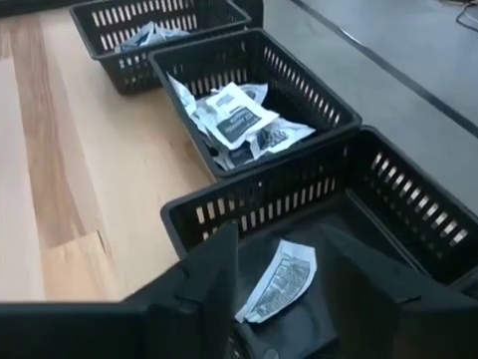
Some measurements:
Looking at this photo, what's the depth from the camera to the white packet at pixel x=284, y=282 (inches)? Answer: I'd estimate 7.7 in.
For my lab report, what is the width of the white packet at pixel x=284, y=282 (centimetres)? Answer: I'd estimate 2.4 cm.
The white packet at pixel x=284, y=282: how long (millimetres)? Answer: I'd put the white packet at pixel x=284, y=282 at 58 mm.
